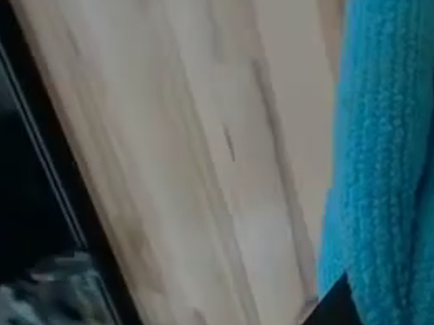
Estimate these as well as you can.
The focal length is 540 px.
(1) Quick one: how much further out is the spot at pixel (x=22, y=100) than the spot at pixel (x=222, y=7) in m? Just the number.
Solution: 0.177
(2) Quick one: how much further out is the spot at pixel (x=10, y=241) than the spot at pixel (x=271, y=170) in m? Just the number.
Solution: 1.695
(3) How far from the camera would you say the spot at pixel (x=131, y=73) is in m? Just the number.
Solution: 0.394
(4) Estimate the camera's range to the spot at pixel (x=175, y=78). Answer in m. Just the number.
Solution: 0.363
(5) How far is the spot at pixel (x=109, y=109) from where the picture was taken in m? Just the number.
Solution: 0.431
